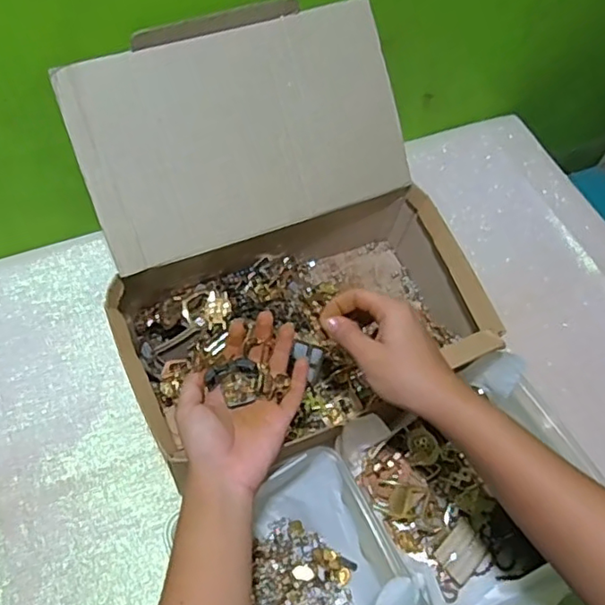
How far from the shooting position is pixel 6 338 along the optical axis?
61.2cm

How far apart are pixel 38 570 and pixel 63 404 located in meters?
0.156

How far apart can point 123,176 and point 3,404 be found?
261 millimetres

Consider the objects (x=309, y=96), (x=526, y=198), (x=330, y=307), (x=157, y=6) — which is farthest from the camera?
(x=526, y=198)

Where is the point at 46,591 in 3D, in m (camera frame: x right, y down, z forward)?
(-0.219, 0.247, 0.491)

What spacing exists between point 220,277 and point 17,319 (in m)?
0.228

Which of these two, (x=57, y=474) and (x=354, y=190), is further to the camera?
(x=354, y=190)

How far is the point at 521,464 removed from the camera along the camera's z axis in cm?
37.5

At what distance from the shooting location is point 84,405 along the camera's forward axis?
1.915 ft

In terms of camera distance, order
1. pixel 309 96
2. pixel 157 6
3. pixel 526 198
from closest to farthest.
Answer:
pixel 157 6
pixel 309 96
pixel 526 198

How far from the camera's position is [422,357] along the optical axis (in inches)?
16.07

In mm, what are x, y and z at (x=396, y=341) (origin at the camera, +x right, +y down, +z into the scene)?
(66, 27, 416)

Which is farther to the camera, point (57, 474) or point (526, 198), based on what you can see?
point (526, 198)

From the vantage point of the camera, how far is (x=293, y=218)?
601 mm

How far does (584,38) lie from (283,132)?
1.561 ft

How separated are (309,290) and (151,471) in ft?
0.820

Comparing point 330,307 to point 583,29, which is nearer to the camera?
point 330,307

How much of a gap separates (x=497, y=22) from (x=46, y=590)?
0.744 metres

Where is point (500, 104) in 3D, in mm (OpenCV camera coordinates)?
(270, -271, 811)

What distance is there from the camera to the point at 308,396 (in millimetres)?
558

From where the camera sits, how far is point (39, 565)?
19.69 inches

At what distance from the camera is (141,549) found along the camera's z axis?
52.0cm

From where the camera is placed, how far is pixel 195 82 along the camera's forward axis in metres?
0.540
